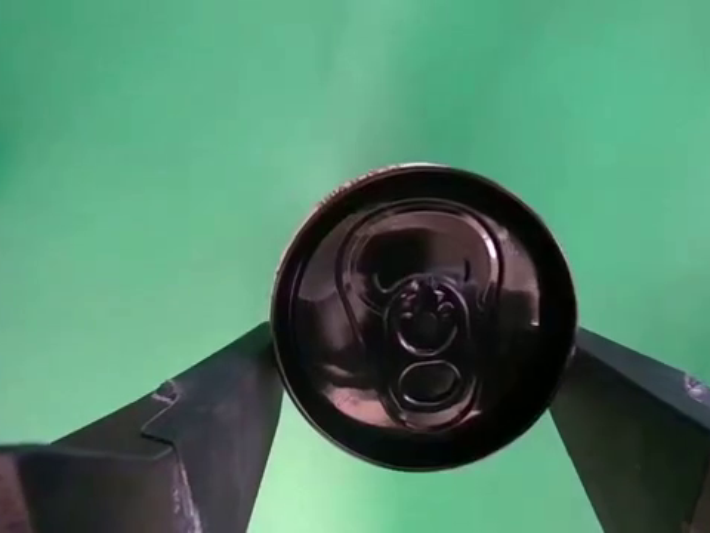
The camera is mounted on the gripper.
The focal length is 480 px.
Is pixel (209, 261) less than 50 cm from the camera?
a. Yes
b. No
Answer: a
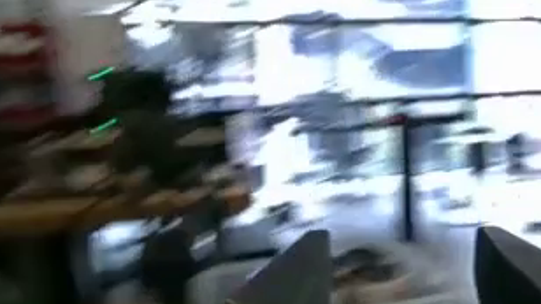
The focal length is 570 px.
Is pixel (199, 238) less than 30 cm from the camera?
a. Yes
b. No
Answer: b
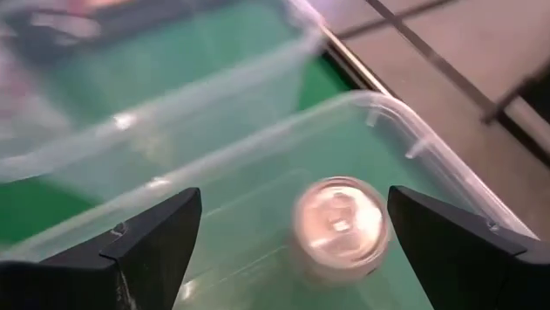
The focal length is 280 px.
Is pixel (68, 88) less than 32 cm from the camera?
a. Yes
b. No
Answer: b
